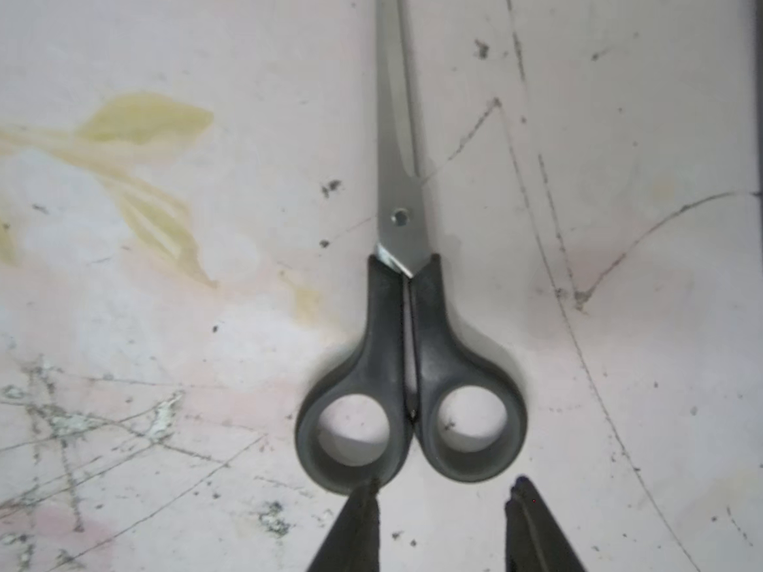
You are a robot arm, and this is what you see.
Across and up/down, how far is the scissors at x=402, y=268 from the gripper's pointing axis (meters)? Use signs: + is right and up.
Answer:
-0.010, 0.035
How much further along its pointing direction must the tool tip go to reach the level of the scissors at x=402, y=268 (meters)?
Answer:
0.037
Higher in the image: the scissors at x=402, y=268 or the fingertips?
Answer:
the scissors at x=402, y=268
